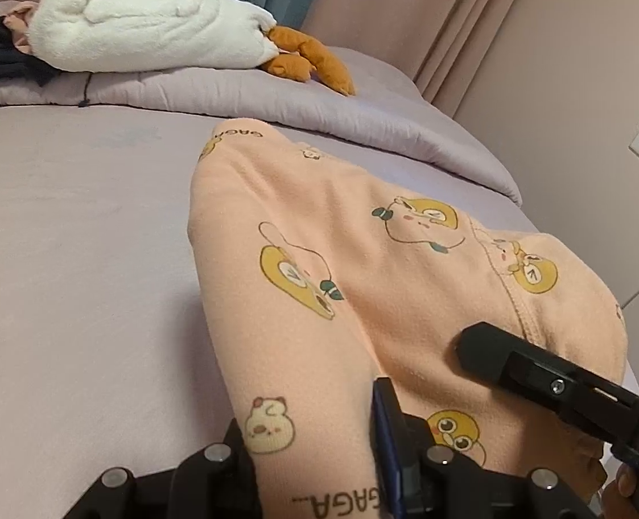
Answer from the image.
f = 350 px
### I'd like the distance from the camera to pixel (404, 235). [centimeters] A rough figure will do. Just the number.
14

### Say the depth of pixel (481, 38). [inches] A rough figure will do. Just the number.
50

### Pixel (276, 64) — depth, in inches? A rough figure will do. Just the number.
28

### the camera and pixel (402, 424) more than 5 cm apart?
yes

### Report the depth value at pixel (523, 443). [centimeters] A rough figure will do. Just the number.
10

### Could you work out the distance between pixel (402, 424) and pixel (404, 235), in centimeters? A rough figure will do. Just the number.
8

